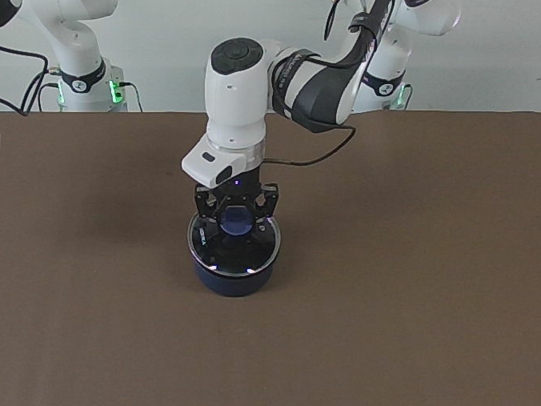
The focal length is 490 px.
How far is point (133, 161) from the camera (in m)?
1.147
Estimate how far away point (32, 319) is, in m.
0.915
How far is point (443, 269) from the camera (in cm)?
98.1
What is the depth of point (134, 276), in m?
0.971
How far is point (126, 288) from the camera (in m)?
0.954
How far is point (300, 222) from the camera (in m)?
1.051
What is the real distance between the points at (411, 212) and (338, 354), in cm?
37.0
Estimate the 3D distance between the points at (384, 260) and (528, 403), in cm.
33.7
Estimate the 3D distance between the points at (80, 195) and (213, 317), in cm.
40.9
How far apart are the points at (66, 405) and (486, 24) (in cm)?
185.4
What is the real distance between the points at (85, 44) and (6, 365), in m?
0.766
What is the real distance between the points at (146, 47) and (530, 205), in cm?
136.2
